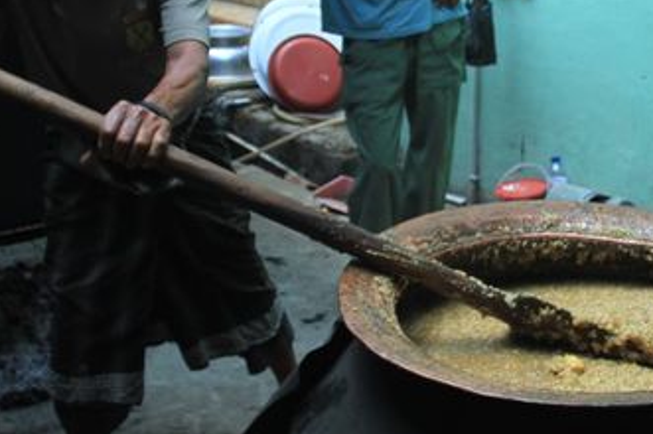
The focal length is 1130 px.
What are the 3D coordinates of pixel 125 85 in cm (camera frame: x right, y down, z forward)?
(-52, -35, 302)

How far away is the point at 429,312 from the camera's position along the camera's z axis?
2346mm

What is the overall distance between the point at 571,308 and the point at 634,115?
2.81 meters

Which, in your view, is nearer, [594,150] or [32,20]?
[32,20]

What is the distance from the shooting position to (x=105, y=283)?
306cm

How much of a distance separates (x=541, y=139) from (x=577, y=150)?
23 cm

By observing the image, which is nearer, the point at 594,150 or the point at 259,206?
the point at 259,206

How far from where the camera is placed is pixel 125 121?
220 centimetres

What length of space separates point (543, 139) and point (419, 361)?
12.3 feet

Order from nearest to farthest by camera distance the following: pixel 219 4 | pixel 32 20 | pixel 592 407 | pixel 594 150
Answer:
pixel 592 407
pixel 32 20
pixel 594 150
pixel 219 4

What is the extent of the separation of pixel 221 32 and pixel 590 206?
16.6ft

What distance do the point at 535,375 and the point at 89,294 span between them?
1.42 m

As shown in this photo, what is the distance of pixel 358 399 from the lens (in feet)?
6.59

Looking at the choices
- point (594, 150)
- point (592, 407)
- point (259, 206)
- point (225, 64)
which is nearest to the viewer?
point (592, 407)

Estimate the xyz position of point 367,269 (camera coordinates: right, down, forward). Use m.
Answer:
(0.08, 0.10, 2.16)

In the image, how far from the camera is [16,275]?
481 cm

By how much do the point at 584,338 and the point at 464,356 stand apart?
232 mm

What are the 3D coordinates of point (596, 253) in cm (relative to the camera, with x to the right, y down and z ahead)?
(58, 8, 241)

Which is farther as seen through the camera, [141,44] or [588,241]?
[141,44]

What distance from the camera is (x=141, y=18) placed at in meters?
2.94

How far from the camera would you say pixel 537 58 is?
5.28m

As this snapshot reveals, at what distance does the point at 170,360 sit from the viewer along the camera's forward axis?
13.9 ft

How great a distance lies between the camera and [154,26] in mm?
2985
